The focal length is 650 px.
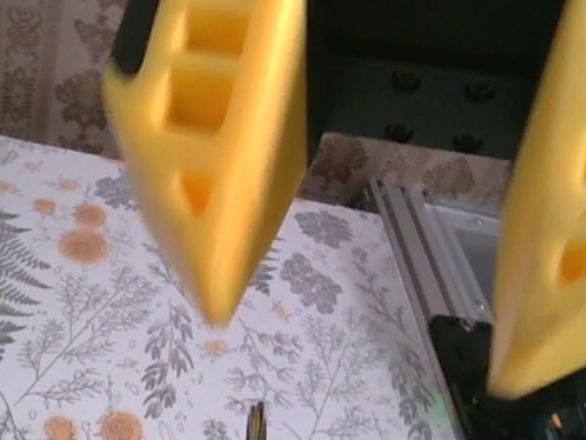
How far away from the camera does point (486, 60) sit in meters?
0.140

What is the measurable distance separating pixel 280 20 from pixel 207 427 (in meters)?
0.385

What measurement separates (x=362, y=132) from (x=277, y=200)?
0.148 ft

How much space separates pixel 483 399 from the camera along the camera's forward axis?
524mm

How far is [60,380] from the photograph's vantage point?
0.428 metres

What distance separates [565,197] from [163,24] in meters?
0.064

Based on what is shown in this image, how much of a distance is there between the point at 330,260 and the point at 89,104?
298 mm

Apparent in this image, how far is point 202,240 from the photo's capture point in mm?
89

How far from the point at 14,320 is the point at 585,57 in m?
0.441

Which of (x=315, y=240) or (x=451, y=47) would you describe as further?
(x=315, y=240)

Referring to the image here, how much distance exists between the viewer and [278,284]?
579 mm

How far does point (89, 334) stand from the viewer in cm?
46.6

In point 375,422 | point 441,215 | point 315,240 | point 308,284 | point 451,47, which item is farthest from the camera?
point 441,215

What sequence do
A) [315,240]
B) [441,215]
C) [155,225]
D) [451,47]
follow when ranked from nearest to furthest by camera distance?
[155,225] < [451,47] < [315,240] < [441,215]

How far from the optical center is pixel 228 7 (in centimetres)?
10.2

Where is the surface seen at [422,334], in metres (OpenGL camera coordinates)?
(0.116, -0.104, -0.595)

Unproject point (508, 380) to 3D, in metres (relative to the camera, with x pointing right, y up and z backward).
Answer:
(0.027, -0.020, -0.082)

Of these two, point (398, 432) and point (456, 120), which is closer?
point (456, 120)

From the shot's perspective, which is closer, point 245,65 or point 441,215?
point 245,65

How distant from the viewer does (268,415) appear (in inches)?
18.37

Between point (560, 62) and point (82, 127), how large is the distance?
0.650 meters

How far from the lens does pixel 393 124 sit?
15.5 centimetres

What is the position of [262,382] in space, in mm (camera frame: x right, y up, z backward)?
(-24, -123, -488)
